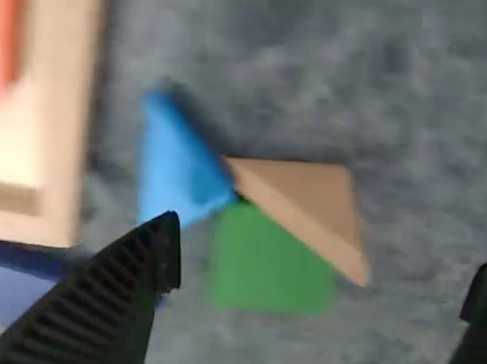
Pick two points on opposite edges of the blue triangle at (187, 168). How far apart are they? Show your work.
Actual size ≈ 3.2 cm
Edges: (187, 114), (187, 225)
Apparent size = 225 - 114 = 111 px
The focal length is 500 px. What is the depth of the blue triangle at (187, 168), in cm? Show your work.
Distance = focal length · actual size / apparent size = 500 · 3.2 / 111 = 14.4 cm
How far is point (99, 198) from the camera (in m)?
0.15
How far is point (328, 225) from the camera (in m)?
0.12
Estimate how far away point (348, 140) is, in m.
0.14
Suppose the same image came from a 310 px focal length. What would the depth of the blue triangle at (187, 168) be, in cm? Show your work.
Distance = focal length · actual size / apparent size = 310 · 3.2 / 111 = 8.9 cm
